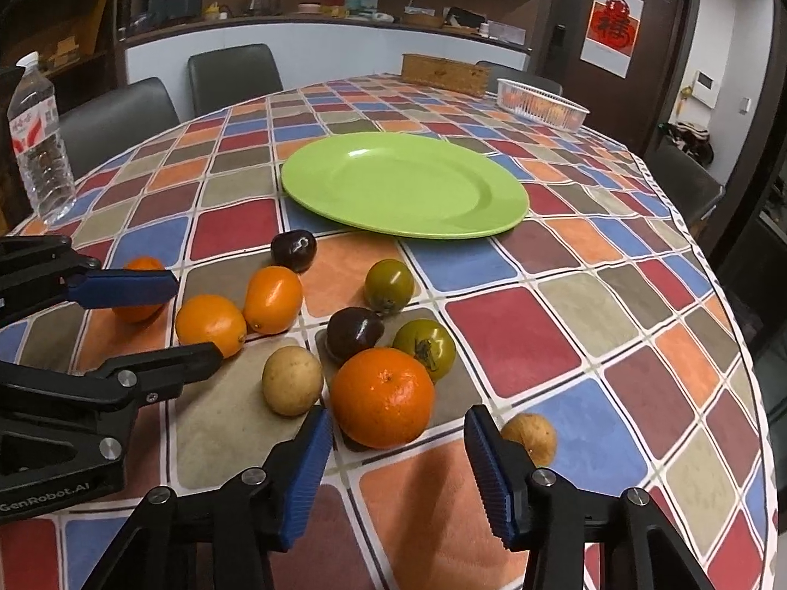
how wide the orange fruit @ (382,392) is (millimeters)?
39 mm

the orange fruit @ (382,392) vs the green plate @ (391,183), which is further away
the green plate

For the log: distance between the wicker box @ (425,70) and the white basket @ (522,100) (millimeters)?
320 mm

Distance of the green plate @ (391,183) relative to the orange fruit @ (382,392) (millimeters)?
224 mm

